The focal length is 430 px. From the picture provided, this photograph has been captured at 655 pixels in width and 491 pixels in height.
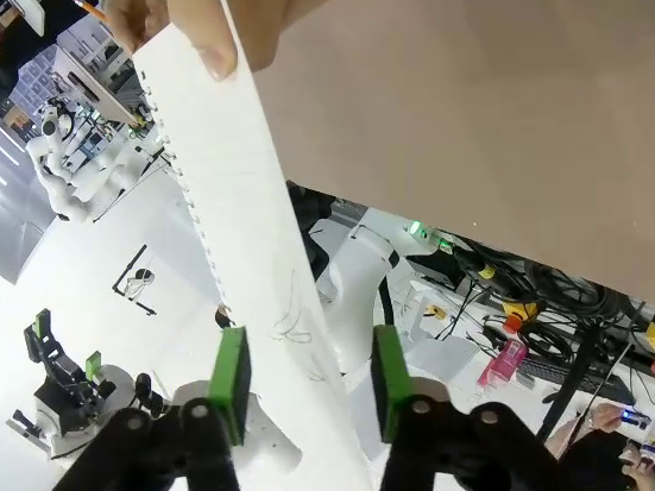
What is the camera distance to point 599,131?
0.253 m

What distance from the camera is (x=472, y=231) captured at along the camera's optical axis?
53.4 cm

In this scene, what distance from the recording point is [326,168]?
0.699 m

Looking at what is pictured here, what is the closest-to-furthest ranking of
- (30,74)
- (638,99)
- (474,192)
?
1. (638,99)
2. (474,192)
3. (30,74)

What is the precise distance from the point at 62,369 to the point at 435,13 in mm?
566

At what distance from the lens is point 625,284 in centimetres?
37.5

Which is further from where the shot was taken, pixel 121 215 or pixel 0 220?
pixel 0 220

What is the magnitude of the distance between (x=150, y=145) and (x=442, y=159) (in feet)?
7.061

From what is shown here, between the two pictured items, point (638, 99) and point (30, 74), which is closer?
point (638, 99)

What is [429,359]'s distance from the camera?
1.036 meters

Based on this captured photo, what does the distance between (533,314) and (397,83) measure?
0.716m

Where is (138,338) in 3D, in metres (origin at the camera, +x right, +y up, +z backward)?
(-1.329, -0.644, -2.788)

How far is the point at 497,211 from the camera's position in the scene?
44.9cm

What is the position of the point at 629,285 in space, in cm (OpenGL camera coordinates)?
(31.4, -4.2, -37.2)

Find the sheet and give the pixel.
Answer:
(240, 202)

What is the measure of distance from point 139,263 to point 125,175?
79.6cm

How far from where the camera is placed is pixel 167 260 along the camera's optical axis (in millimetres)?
2822

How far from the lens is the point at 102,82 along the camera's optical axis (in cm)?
194.8
